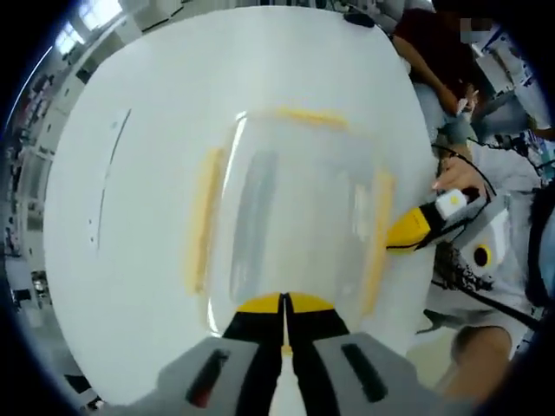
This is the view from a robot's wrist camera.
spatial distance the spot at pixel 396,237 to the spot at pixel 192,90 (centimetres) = 35.6
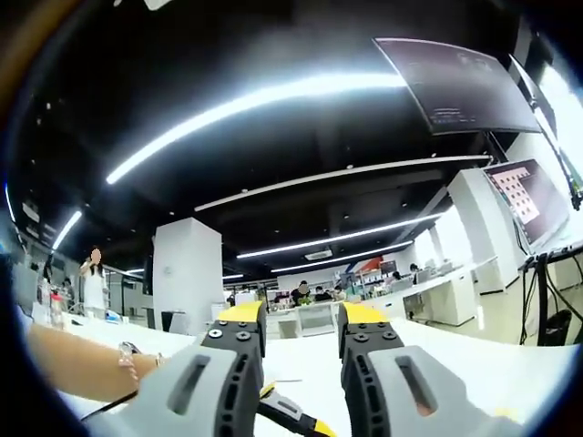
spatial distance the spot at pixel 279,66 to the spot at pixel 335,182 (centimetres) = 204.0
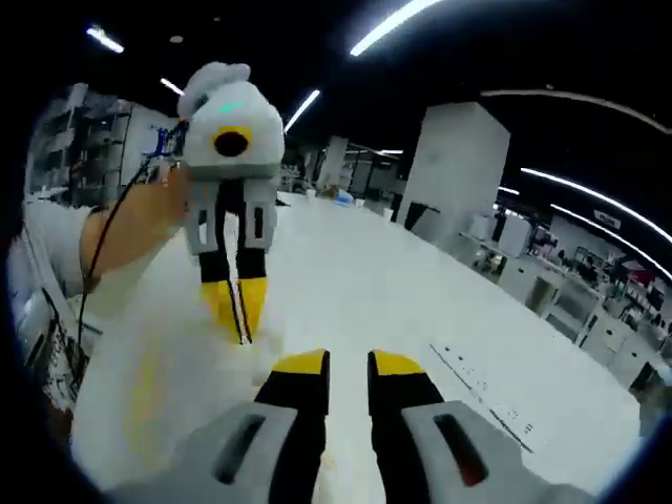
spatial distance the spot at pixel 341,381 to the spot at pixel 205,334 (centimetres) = 21.0
